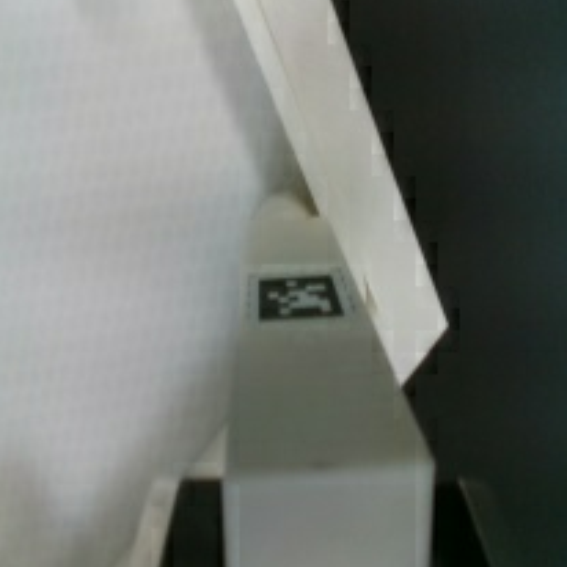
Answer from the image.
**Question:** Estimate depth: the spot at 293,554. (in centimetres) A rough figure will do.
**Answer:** 7 cm

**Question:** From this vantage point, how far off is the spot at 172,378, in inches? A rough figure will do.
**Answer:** 8 in

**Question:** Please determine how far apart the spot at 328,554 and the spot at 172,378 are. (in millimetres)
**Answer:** 139 mm

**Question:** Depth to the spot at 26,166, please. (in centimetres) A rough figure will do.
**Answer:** 18 cm

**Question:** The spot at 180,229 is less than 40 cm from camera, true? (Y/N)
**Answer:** Y

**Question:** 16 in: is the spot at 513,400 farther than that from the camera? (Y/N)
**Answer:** N

